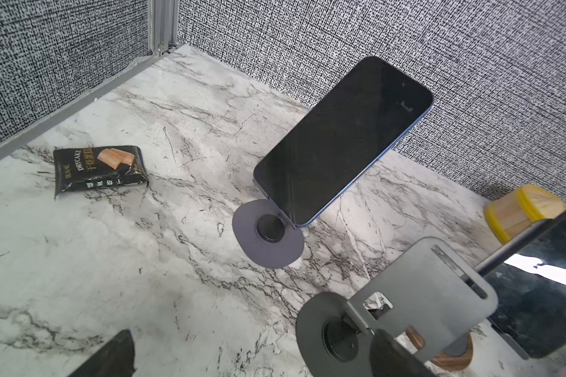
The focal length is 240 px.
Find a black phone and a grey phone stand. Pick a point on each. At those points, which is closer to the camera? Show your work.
Black phone: at (374, 106), depth ≈ 19.5 cm
Grey phone stand: at (441, 296), depth ≈ 15.7 cm
Depths: 15.7 < 19.5
Closer to the camera: grey phone stand
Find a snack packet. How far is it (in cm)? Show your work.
Location: (95, 168)
Opposite edges: (96, 147), (101, 188)
Apparent size = √((101 - 96)² + (188 - 147)²) = 41 px
True size ≈ 4.1 cm
Distance = focal length · true size / apparent size = 240 · 4.1 / 41 = 24.0 cm
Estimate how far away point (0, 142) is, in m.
0.281
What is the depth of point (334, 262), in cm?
27.0
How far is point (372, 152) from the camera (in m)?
0.189
